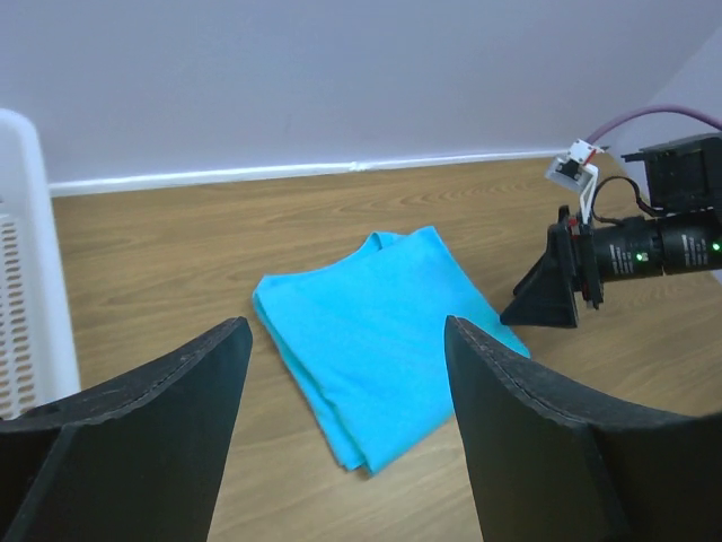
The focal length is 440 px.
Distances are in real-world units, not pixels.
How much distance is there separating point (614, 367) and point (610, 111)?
0.477 m

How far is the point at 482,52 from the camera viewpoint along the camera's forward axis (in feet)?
1.815

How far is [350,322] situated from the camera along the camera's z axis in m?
0.472

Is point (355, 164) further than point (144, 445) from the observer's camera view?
Yes

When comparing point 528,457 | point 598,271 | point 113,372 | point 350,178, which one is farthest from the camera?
point 350,178

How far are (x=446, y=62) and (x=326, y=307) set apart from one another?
0.339 meters

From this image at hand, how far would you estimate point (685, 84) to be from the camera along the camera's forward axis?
736 mm

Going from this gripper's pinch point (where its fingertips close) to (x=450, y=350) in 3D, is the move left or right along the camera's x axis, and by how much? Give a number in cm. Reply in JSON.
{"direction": "right", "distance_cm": 3.3}

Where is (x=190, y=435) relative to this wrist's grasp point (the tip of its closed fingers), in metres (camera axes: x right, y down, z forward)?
(-0.033, 0.019, -0.052)

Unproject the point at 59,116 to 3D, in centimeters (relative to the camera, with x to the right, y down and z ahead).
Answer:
(-30.0, -15.8, 43.0)

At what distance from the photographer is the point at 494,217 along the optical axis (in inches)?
25.63

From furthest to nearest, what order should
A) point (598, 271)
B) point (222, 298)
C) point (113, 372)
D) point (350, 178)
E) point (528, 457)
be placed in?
point (350, 178)
point (222, 298)
point (598, 271)
point (113, 372)
point (528, 457)

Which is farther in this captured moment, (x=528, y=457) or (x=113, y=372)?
(x=113, y=372)

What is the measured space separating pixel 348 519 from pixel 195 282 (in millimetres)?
275

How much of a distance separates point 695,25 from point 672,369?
1.680ft

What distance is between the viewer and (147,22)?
0.386 metres

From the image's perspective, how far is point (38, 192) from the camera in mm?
356

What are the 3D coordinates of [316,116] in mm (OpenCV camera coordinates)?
(-59, -199, 547)

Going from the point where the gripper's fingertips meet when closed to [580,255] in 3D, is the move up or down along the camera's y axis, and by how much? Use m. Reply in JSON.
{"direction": "up", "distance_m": 0.037}

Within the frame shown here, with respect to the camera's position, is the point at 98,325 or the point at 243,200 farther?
the point at 243,200

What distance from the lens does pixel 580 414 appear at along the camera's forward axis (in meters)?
0.067

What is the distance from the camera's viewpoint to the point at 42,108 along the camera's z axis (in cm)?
41.7

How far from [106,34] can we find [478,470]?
45.6 centimetres

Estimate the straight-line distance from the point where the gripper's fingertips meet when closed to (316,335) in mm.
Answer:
308

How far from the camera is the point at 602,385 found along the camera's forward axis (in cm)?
53.3

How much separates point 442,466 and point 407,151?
0.444m

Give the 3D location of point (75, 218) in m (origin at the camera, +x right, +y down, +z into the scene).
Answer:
(-0.311, -0.063, 0.469)
